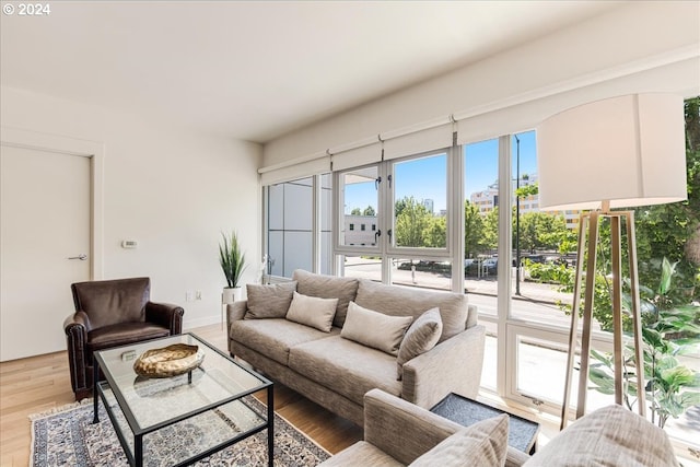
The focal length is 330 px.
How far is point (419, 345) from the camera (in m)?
1.771
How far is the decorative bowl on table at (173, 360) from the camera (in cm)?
181.6
